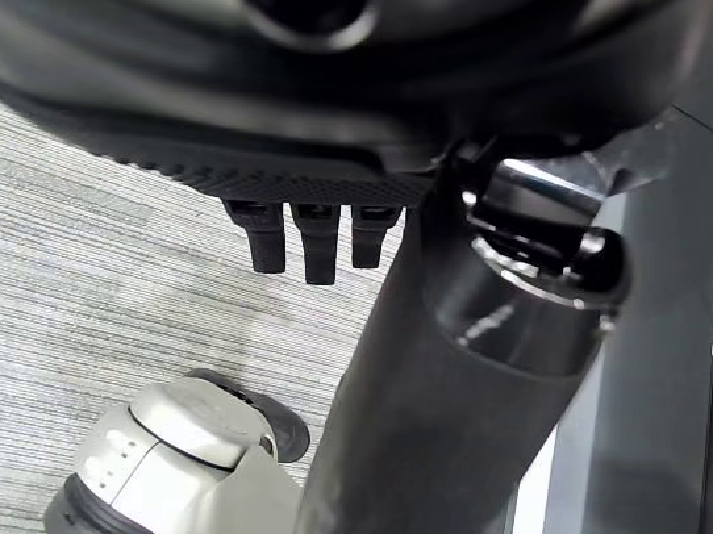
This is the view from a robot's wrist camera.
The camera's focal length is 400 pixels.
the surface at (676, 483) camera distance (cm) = 53.1
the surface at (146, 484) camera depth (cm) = 18.7
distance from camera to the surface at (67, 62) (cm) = 5.2
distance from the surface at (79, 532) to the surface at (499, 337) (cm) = 23.8
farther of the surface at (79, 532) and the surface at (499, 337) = surface at (79, 532)
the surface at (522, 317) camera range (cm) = 6.4
